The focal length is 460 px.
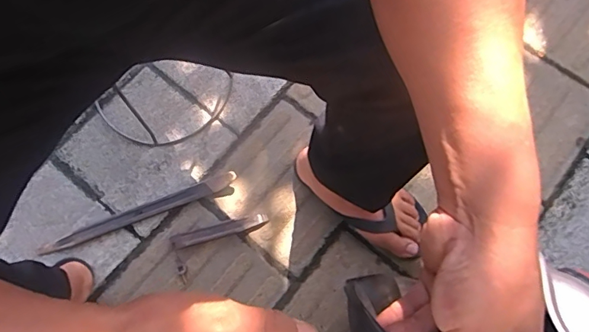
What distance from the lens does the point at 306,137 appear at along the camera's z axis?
0.845m

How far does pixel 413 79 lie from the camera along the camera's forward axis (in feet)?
1.018

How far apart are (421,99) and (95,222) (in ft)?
2.212

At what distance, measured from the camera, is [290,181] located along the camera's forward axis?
82.2cm

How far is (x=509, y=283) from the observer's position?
10.53 inches

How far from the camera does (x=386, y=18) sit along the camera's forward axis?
12.33 inches

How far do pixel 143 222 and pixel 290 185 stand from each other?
0.265 m

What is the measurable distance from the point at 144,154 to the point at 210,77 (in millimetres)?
193

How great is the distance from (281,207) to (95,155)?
0.356 m

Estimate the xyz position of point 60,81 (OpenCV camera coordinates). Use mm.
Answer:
(-241, -87, 472)

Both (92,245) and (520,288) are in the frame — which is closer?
(520,288)

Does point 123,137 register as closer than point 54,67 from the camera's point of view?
No

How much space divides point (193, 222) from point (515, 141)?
0.628 metres

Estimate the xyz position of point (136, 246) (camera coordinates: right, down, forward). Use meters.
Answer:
(-0.272, 0.140, 0.792)

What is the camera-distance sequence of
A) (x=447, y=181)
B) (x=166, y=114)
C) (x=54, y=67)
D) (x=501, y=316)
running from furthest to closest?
(x=166, y=114) → (x=54, y=67) → (x=447, y=181) → (x=501, y=316)

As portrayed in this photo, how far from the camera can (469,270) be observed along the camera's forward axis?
27.4 centimetres

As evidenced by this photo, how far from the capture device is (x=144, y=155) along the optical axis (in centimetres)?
84.2

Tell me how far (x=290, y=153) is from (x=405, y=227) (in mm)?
244

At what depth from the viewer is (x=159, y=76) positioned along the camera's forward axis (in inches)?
34.87

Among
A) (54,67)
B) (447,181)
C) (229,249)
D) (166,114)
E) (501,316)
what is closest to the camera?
(501,316)

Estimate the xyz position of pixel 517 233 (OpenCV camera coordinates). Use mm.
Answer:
(132, 40, 272)

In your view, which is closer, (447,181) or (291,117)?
(447,181)

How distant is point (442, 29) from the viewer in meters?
0.281
